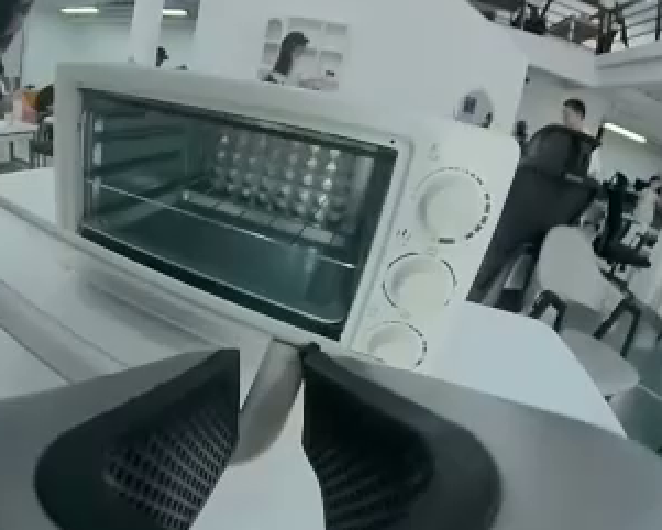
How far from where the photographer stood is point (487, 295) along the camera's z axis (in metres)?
1.338

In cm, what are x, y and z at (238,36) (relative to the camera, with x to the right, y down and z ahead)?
(-95.1, -247.7, 295.3)

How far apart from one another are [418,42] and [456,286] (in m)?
3.762

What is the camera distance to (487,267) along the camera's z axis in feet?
4.375

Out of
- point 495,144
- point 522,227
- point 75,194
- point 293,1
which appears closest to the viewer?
point 495,144

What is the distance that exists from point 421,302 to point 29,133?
9.596 feet

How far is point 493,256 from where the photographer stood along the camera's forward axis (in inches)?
51.39

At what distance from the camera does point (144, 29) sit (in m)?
2.399

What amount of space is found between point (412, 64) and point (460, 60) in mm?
555

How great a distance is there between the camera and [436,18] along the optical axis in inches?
115.05

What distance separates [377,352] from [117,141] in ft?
0.967

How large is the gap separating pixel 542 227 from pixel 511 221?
13.3 centimetres

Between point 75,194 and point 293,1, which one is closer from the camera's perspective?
point 75,194

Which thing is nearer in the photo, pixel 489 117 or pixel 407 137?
pixel 407 137

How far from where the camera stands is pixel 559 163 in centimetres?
109.2

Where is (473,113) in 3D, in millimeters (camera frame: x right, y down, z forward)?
(1649, -1608, 3379)

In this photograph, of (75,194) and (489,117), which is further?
(489,117)

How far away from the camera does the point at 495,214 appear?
20.3cm

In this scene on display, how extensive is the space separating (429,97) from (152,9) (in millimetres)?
3098

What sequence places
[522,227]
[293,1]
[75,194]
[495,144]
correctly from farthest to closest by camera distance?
[293,1], [522,227], [75,194], [495,144]

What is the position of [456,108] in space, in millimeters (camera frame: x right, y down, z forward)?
(1441, -1653, 3361)

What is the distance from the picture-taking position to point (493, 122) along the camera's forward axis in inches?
134.32

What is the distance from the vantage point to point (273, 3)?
9.193 ft
